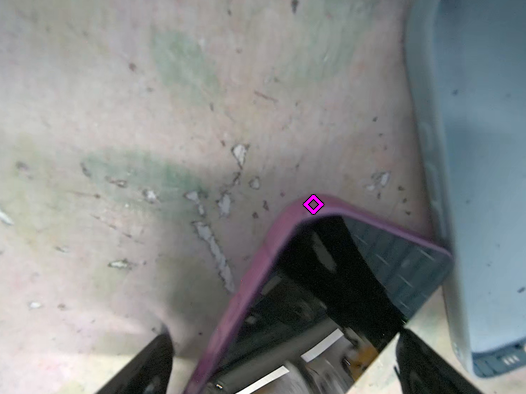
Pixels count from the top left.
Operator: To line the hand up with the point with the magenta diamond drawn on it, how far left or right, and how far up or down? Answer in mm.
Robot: right 12, up 54
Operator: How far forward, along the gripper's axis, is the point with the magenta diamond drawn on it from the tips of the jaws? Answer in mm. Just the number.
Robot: 7
